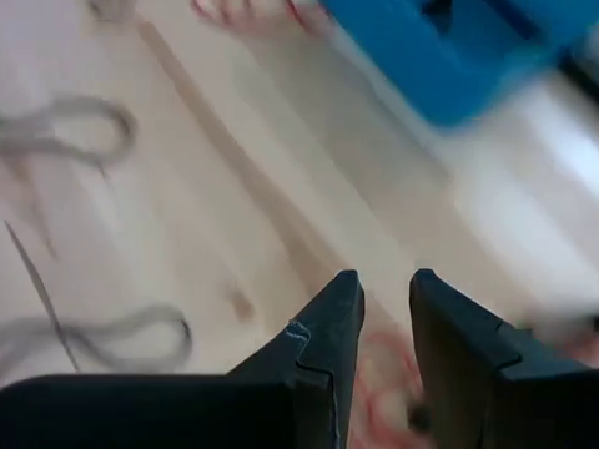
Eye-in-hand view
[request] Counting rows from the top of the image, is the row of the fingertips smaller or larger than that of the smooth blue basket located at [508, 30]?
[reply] larger
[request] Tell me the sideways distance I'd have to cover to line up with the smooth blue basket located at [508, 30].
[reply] 4.2in right
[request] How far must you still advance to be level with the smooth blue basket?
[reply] about 9.6in
